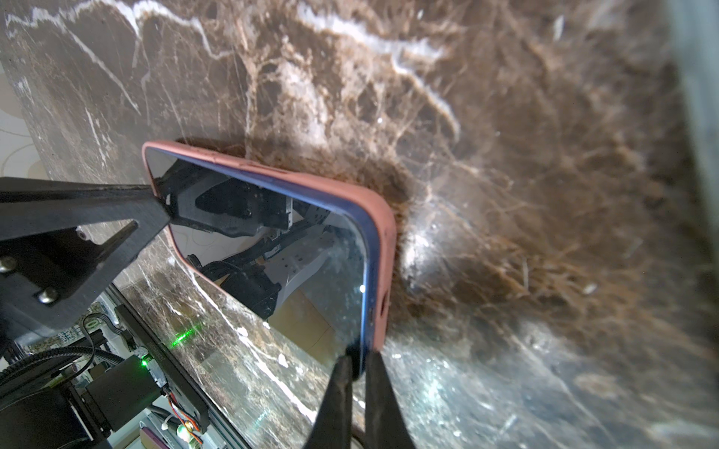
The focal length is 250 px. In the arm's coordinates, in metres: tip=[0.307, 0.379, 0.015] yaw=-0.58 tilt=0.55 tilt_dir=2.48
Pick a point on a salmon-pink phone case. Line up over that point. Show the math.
Salmon-pink phone case: pixel (342, 186)
Where the gripper would land: (376, 335)
Offset right in the picture ≈ -0.013 m
Offset up in the picture ≈ 0.060 m
Picture right, in the arm's axes = (cos(yaw), sin(yaw)) = (cos(-0.58), sin(-0.58)) = (0.836, -0.548)
Picture up, in the arm's axes = (-sin(yaw), cos(yaw)) = (0.548, 0.836)
Move = offset right × picture right + offset up × picture up = -0.013 × (0.836, -0.548) + 0.060 × (0.548, 0.836) = (0.022, 0.057) m
Target = tip + move = (0.307, 0.379) + (0.022, 0.057) = (0.329, 0.436) m
Distance to move = √(0.022² + 0.057²) = 0.061 m
Lined up before moving (within 0.02 m)? 0.061 ≥ 0.02, so no
